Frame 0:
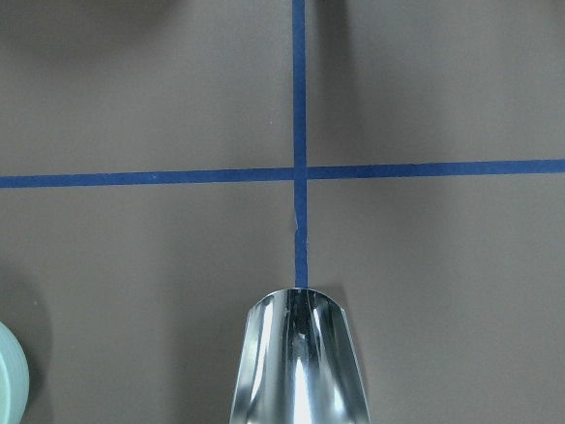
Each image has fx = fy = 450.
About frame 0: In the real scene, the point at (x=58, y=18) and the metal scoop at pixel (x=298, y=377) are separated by 353 millimetres, point to point.
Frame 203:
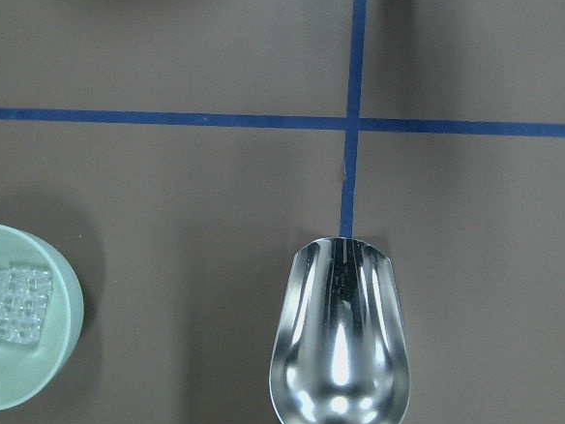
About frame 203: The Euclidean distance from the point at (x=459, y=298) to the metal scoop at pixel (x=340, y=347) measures 101 millimetres.
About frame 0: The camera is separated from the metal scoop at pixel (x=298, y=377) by 320 millimetres.
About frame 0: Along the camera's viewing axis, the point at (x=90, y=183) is 370 millimetres out.
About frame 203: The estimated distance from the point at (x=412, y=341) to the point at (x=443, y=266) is 62 millimetres.
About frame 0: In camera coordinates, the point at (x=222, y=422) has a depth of 348 millimetres.
